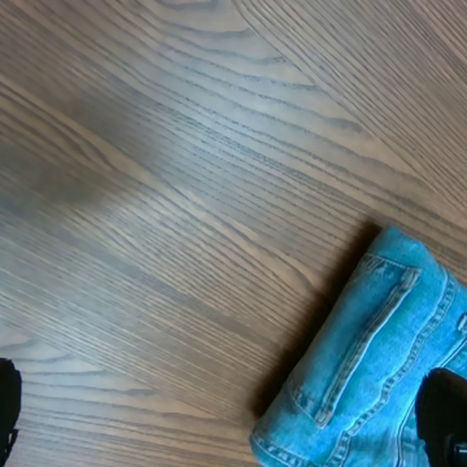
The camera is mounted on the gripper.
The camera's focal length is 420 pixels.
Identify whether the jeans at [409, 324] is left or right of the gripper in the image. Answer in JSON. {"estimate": "right"}
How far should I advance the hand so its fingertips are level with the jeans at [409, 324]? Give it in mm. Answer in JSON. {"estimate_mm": 204}
